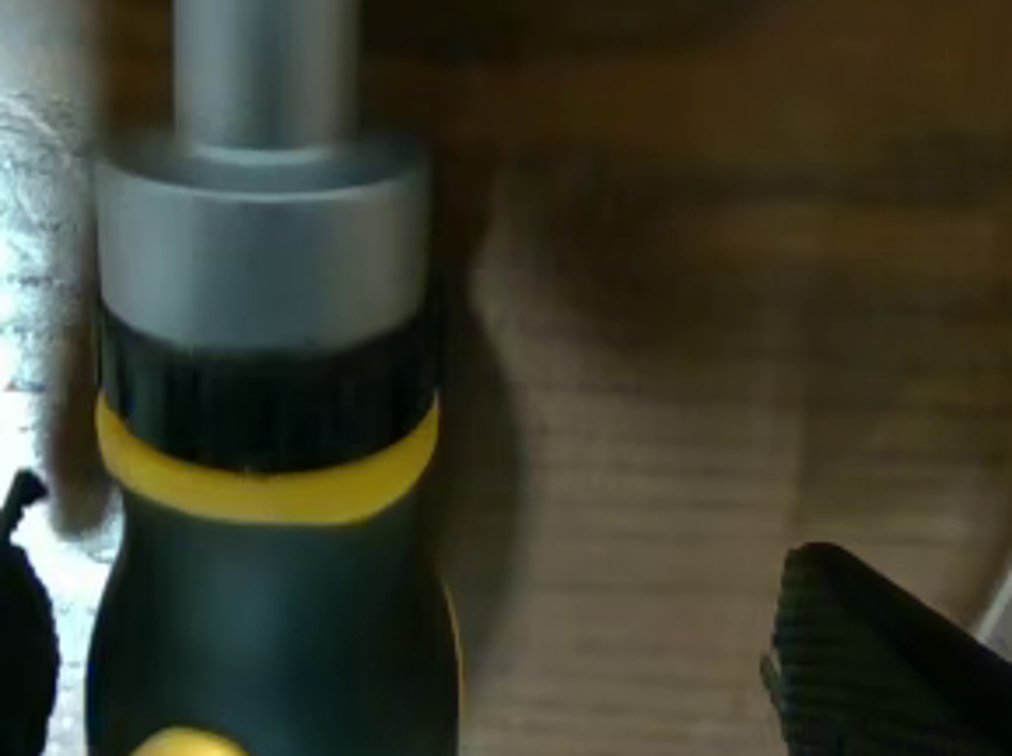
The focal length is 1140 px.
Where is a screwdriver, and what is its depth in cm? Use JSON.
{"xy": [271, 642], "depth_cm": 7.4}
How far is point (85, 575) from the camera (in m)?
0.108
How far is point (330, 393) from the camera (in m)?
0.071
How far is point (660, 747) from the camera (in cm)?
12.1
